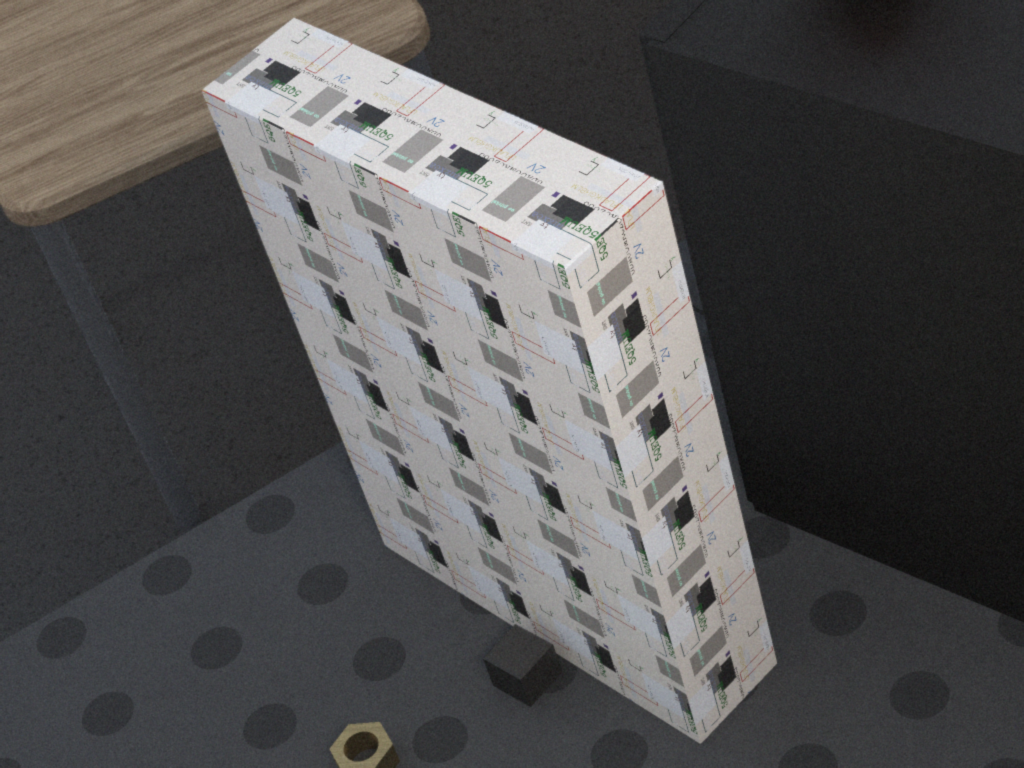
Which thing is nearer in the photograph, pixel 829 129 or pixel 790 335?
pixel 829 129

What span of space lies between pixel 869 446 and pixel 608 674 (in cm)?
15.6

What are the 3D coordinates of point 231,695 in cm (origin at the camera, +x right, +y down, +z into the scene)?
(-13.3, 14.7, 113.0)

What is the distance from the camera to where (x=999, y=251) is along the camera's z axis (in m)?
0.893

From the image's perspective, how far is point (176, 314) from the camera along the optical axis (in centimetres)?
276.4

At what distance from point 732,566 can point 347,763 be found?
0.655 feet

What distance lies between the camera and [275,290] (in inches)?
108.43

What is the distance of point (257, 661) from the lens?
1141 mm

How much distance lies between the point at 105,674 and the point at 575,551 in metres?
0.277

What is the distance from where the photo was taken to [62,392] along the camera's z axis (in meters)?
2.714

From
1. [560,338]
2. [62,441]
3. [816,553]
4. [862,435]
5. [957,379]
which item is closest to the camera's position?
[560,338]

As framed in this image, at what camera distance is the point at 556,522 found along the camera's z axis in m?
1.003

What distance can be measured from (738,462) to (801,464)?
8.1 cm

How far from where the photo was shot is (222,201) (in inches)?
113.80

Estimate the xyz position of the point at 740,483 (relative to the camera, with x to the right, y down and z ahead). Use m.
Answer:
(0.110, 0.048, 1.151)

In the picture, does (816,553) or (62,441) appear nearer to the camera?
(816,553)

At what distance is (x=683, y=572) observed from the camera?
984 millimetres
